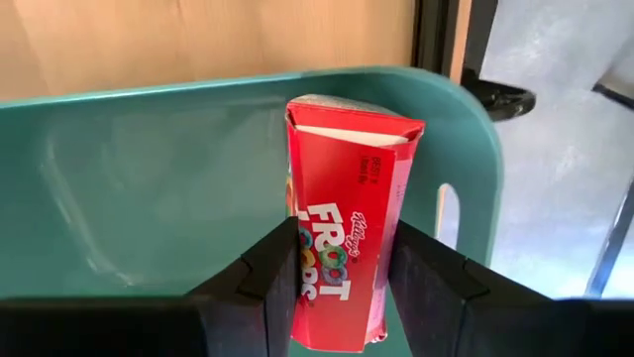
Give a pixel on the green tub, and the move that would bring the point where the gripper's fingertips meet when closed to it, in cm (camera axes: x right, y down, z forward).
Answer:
(148, 170), offset (-13.0, -2.4, 12.0)

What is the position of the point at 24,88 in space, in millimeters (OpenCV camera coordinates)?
(-184, -56, 202)

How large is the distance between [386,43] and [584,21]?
3.922 ft

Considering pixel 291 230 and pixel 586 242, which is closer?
pixel 291 230

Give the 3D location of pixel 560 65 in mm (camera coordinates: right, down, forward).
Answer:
(810, -368, 1056)

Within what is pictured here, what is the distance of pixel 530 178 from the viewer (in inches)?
48.36

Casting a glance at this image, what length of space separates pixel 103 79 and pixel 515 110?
0.257 metres

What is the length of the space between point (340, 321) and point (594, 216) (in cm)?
170.3

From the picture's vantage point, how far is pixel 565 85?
1.086 meters

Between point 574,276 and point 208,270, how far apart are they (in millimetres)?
1801

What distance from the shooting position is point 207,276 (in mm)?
270

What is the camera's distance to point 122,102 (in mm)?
207

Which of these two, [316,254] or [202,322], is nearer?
[202,322]

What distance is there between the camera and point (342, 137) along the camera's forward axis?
0.077 meters

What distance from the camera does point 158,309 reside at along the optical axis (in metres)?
0.035

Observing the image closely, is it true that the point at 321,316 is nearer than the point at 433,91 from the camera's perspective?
Yes

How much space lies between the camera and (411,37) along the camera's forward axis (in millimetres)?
211

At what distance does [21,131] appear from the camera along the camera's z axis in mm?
197
